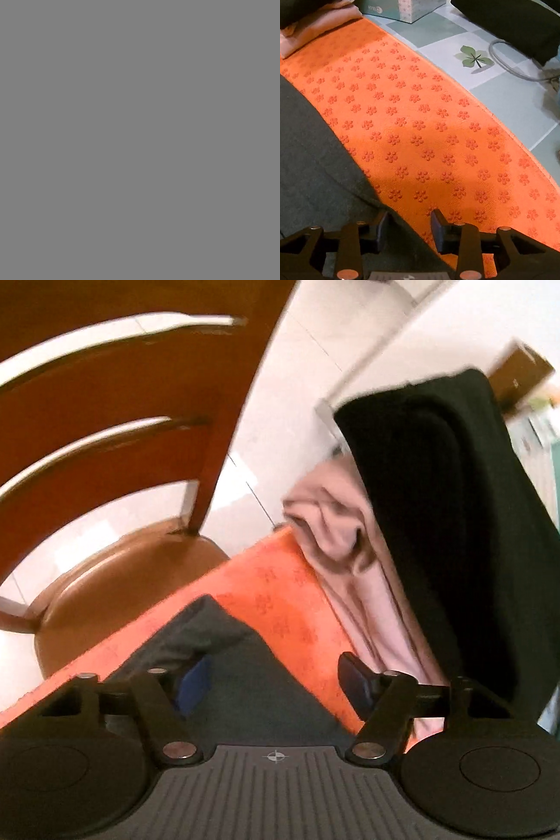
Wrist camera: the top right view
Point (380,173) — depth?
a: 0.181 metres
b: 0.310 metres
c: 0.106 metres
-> a
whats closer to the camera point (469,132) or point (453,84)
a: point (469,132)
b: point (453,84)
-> a
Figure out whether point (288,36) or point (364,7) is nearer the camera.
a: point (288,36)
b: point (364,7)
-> a
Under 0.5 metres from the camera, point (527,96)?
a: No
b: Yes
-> b
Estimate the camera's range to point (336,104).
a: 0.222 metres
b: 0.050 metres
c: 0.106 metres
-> a
